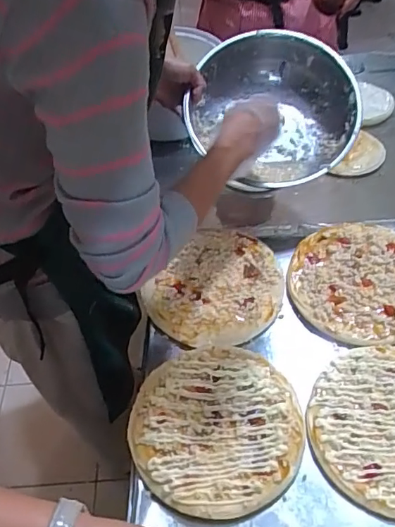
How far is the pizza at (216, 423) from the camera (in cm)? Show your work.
Edges: (127, 433), (305, 433)
Real size ~ 20.8 cm
Apparent size = 305 - 127 = 178 px
Focal length ~ 500 px
Depth = focal length * real size / apparent size = 500 * 20.8 / 178 = 58.4 cm
